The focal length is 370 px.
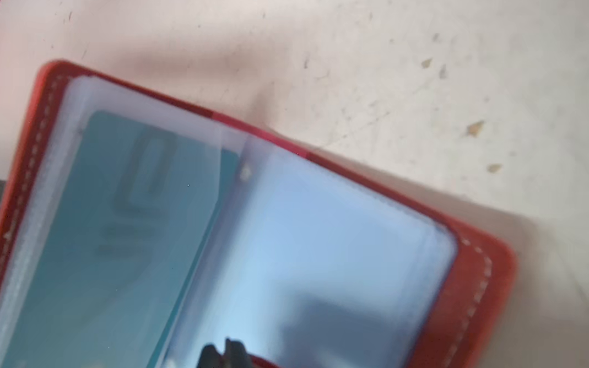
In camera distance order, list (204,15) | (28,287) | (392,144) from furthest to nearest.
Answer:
(204,15) > (392,144) > (28,287)

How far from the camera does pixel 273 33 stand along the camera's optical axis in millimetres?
130

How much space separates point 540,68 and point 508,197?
0.087 feet

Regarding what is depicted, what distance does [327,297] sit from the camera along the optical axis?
0.345ft

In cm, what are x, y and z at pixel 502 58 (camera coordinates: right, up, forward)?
(4.5, 2.7, 9.3)

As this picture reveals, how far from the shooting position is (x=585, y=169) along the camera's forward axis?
0.084 m

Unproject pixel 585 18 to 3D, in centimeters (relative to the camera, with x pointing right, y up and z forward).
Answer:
(5.7, 3.2, 8.6)

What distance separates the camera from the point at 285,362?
11.0 cm

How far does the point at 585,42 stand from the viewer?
86 mm

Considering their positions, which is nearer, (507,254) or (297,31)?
(507,254)

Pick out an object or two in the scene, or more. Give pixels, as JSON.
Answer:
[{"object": "teal-blue card", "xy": [100, 257]}]

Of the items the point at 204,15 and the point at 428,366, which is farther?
the point at 204,15

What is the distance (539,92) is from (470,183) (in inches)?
0.86

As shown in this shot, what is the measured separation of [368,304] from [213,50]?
0.106 m

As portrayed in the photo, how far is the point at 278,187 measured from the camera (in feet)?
0.377

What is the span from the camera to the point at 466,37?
3.83 inches

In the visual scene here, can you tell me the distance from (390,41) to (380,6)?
0.44 inches

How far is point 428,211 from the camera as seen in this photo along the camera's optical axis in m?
0.097
